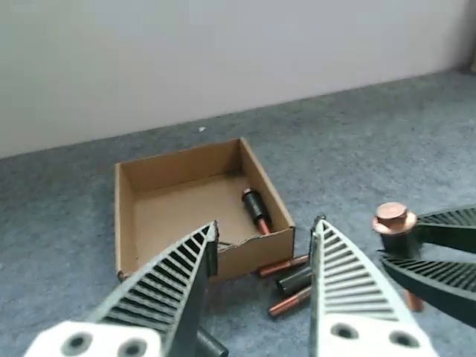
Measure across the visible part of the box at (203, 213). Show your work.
Actual size ≈ 15.1 cm
Opposite edges: (115, 232), (280, 198)
Size in the image = √((280 − 115)² + (232 − 198)²) = 168 px
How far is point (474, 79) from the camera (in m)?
0.555
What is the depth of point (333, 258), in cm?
10.2
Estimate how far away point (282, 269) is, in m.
0.305
